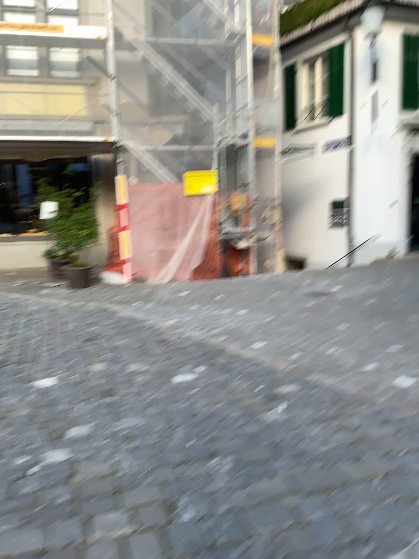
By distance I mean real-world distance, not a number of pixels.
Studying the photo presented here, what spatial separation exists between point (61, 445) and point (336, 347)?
2.61 m

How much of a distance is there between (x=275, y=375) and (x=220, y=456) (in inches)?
50.8

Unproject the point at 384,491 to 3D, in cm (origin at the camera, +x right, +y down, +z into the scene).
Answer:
(78, 96, 204)

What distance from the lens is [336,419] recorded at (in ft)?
9.05

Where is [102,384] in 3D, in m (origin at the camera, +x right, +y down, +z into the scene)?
(-0.78, 0.81, 3.39)

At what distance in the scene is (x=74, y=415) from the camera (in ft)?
9.37

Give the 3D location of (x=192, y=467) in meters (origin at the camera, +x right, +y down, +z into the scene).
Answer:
(-0.08, 0.93, 2.23)

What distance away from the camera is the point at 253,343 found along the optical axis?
4.48 metres

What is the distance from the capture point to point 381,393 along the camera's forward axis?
3146 millimetres

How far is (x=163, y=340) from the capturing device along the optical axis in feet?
15.2

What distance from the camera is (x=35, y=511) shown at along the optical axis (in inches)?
74.9

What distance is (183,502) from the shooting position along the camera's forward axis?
77.2 inches

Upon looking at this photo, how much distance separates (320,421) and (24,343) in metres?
3.15

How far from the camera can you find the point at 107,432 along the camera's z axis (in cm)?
261

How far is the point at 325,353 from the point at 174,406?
1.64m

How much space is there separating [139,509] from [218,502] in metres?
0.33

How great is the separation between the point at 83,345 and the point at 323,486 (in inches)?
116

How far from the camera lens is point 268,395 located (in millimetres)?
3135
